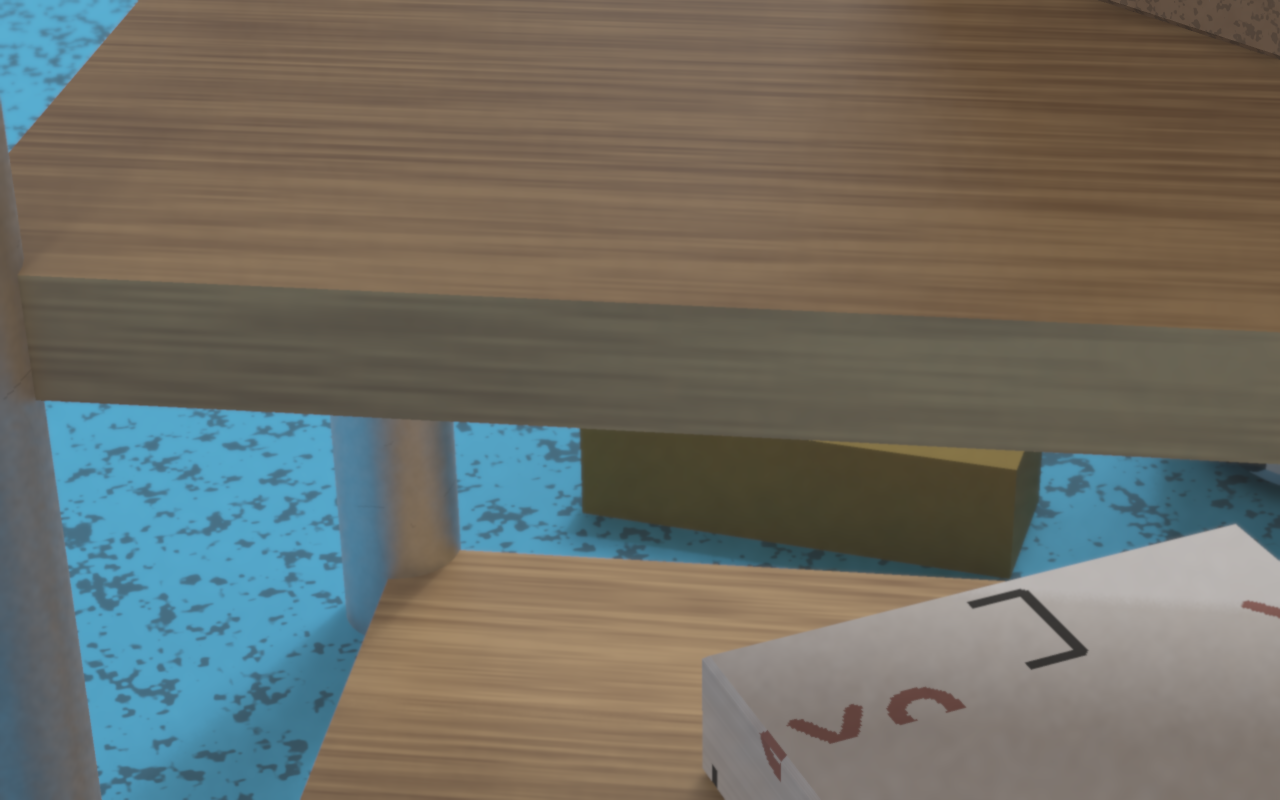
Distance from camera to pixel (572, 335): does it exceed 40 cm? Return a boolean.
false
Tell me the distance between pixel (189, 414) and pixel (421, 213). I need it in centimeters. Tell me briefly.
Approximately 27.1 cm.
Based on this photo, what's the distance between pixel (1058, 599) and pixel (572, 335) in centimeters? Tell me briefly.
Roughly 17.3 cm.
